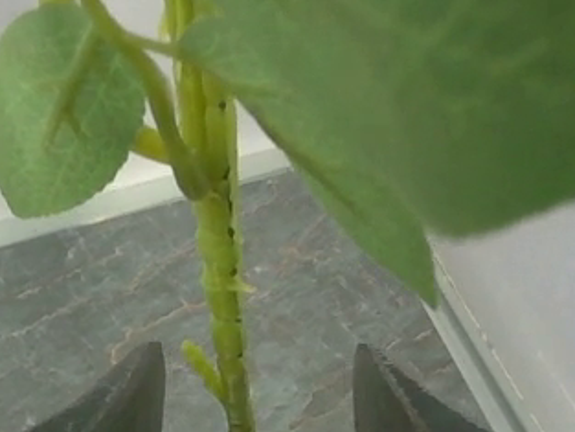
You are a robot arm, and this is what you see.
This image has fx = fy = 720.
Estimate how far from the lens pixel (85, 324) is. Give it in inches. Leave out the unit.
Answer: 18.3
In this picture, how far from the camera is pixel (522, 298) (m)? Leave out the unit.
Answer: 0.473
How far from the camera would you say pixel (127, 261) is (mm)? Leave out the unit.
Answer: 498
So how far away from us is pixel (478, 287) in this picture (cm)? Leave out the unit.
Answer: 51.7
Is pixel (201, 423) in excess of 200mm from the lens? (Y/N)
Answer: Y
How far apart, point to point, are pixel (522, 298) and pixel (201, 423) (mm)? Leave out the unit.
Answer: 224
